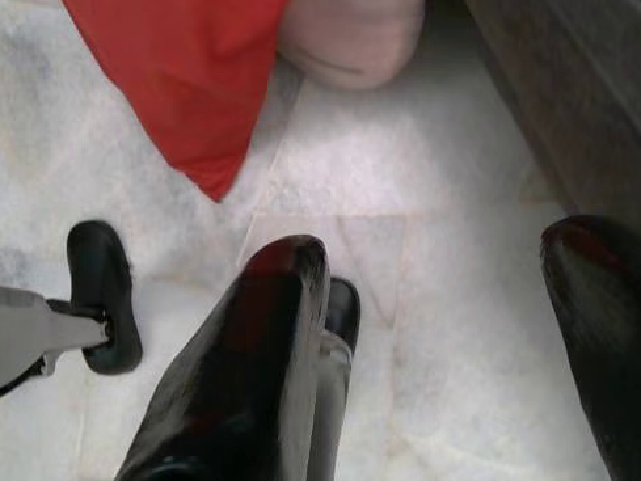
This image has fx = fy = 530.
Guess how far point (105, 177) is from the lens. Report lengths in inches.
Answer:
26.3 in
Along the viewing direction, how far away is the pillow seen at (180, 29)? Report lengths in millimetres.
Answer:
345 mm
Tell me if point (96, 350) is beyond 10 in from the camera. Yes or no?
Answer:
Yes
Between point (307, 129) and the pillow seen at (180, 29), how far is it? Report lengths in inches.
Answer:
11.3 in
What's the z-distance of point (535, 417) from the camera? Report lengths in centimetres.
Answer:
60.2 cm
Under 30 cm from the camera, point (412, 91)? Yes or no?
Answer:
No
